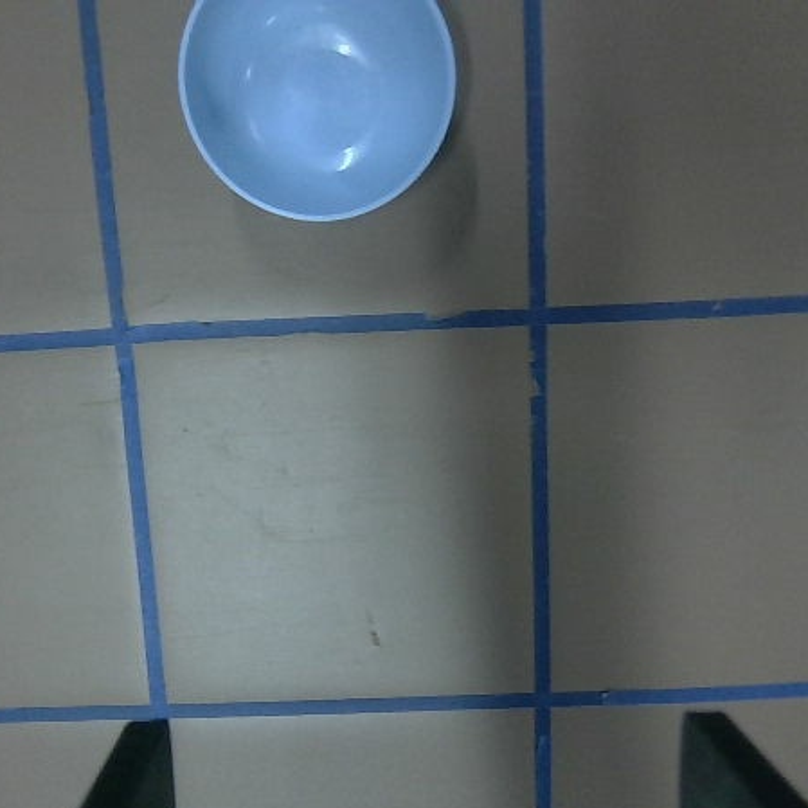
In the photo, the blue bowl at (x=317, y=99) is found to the left of the gripper.
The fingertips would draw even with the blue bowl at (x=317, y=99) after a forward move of 12.5 inches.
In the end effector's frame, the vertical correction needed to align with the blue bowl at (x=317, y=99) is 8.1 inches up.
